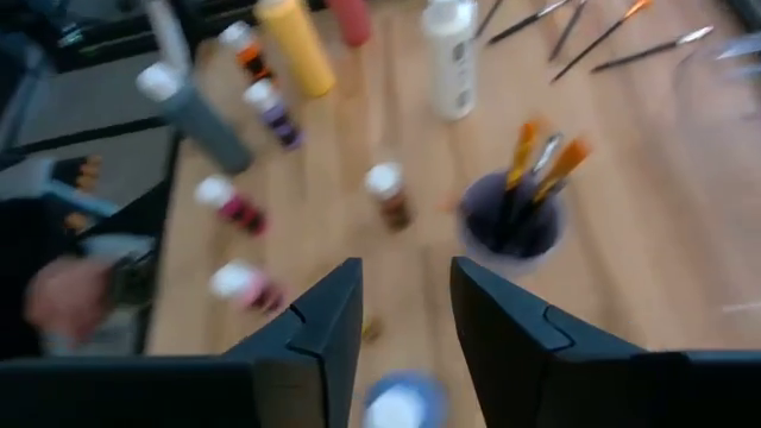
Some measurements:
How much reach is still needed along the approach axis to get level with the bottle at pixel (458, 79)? 34 cm
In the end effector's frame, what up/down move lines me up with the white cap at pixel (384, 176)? 4 cm down
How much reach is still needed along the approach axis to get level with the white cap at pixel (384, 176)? 24 cm
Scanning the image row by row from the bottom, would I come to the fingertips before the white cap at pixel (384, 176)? yes
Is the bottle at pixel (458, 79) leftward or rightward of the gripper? right
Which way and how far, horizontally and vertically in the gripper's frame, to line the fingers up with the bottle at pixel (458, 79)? 8 cm right and 4 cm up
